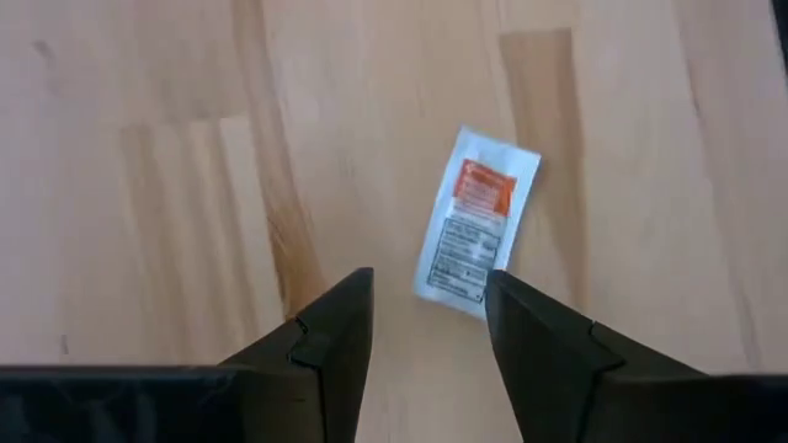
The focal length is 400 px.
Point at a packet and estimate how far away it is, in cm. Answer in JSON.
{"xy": [490, 167], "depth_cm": 14.7}
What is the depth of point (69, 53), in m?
0.125
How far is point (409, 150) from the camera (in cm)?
14.5
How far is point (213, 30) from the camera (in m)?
0.134
